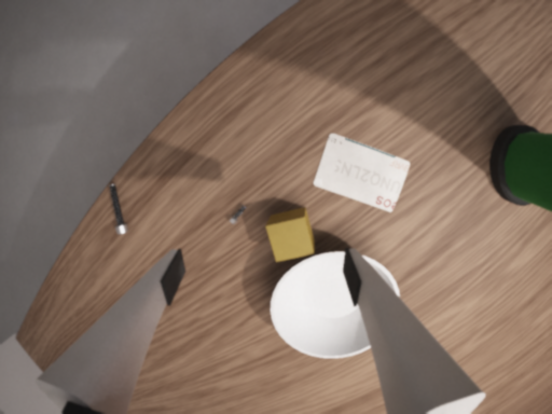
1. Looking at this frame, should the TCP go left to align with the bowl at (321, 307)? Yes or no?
no
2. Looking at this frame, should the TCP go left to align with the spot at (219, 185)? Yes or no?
yes
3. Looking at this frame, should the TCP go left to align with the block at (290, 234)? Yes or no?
no
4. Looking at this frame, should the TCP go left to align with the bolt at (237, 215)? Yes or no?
yes
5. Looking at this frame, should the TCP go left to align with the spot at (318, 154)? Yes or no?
no
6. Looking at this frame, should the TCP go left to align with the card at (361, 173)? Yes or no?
no
